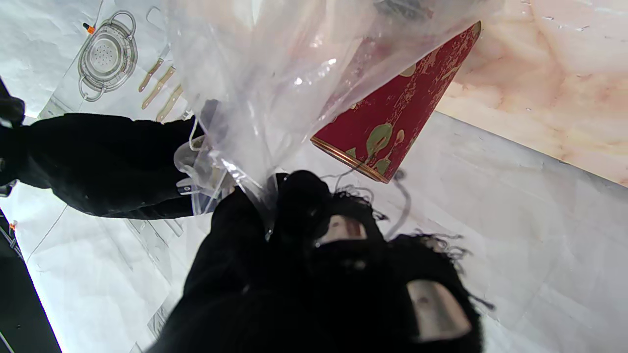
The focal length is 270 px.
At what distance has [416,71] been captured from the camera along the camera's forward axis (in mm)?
235

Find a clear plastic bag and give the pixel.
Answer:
(274,88)

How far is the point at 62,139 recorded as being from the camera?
18.4 cm

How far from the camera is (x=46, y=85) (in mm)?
2301

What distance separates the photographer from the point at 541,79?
0.889 feet

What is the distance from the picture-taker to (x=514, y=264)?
1.273 feet

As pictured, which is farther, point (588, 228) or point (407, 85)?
point (588, 228)

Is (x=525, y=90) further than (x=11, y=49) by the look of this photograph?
No

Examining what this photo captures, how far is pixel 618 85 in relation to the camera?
0.224m

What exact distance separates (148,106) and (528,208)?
0.902m

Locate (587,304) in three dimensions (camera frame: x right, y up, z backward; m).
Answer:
(0.365, -0.162, -0.349)

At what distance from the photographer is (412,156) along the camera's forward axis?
1.576ft

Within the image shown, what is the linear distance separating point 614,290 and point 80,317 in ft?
3.313

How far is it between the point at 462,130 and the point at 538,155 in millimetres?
118

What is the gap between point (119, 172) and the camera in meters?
0.186

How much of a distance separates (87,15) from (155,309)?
291.7cm

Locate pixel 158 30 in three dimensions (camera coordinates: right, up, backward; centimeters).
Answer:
(-48.7, 48.2, -83.5)

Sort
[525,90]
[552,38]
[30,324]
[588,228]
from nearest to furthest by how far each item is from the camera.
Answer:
[552,38]
[525,90]
[588,228]
[30,324]
